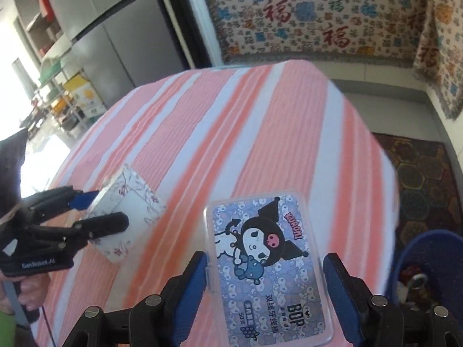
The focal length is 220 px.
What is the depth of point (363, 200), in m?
0.212
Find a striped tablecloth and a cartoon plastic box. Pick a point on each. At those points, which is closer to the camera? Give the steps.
Striped tablecloth: at (230, 133), depth ≈ 30.0 cm
Cartoon plastic box: at (269, 278), depth ≈ 10.5 cm
Comparison: 10.5 < 30.0
Closer to the camera: cartoon plastic box
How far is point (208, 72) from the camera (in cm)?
43.0
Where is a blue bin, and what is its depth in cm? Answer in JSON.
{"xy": [445, 278], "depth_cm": 42.7}
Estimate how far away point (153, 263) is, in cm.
21.5
